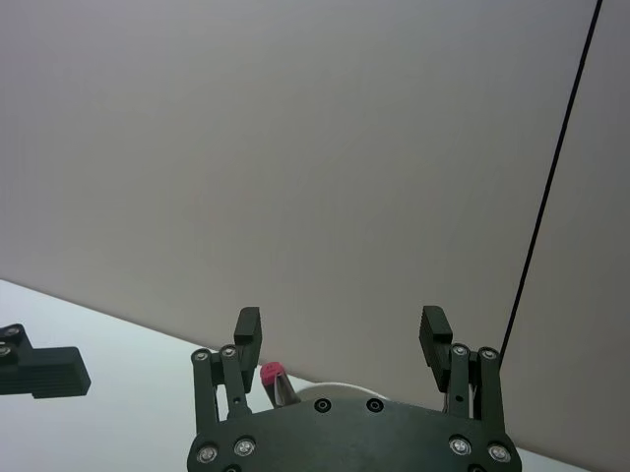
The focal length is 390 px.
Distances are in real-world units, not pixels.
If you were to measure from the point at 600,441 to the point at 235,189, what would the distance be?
18.53 inches

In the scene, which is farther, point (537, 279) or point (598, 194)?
point (537, 279)

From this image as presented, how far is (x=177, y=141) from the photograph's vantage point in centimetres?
46.7

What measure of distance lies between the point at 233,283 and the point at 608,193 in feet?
1.324

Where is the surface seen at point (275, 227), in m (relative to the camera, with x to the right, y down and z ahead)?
(-0.049, -0.010, 0.451)

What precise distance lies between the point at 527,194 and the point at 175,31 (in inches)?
16.63

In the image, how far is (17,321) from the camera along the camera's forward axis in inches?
19.05

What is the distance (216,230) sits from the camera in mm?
473

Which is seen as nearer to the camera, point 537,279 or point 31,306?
point 537,279

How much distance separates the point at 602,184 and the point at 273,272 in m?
0.345

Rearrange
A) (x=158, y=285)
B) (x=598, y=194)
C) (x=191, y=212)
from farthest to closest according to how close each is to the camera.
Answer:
(x=158, y=285)
(x=191, y=212)
(x=598, y=194)

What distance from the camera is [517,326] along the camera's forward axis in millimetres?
394

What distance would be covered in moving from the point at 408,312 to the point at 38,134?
54.1 cm

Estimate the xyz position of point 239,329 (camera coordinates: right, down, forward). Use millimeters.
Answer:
(-31, 38, 154)

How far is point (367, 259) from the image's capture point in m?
0.426

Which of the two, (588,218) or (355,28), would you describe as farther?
(355,28)

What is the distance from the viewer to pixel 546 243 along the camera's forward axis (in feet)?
1.223

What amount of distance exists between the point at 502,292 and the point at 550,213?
0.295 ft

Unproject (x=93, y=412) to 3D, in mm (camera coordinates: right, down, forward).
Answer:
(-210, 166, 358)

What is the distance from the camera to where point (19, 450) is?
1.007ft

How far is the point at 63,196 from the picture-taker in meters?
0.531

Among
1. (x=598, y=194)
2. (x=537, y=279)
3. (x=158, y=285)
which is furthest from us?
(x=158, y=285)

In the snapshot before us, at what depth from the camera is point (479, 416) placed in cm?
12.6
